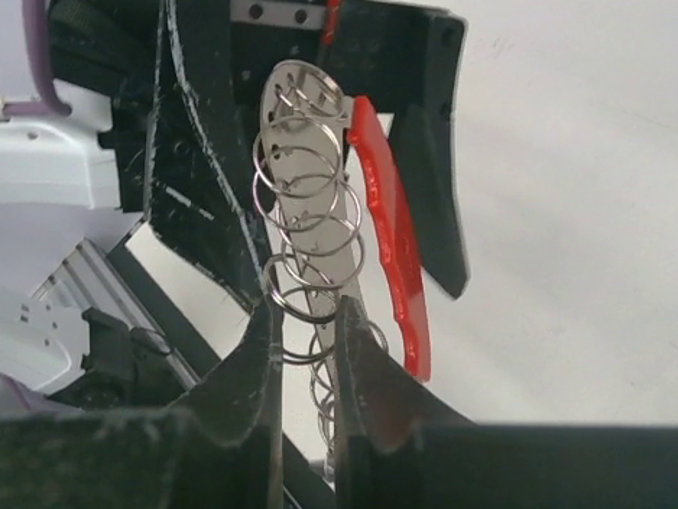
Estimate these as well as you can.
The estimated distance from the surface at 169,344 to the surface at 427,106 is 49.2 centimeters.
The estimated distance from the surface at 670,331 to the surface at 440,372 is 18.2 centimeters.
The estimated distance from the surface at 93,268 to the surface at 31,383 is 32.3 centimeters.
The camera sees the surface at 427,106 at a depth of 24.7 centimeters.
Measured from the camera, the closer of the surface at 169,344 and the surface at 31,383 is the surface at 31,383.
